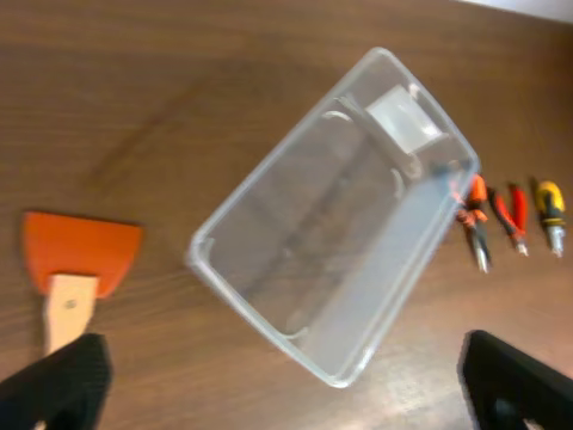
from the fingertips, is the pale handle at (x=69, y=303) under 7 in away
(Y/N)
N
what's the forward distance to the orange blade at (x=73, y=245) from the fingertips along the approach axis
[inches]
8.9 in
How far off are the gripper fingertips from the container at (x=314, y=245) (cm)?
36.1 cm
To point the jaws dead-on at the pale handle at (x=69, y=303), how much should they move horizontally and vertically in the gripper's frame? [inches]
left 7.3 in / down 5.5 in
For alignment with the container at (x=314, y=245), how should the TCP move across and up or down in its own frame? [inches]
right 1.2 in / down 6.3 in
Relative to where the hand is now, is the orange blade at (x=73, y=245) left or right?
left
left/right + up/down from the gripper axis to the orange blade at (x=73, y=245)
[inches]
left 7.6 in / down 4.1 in
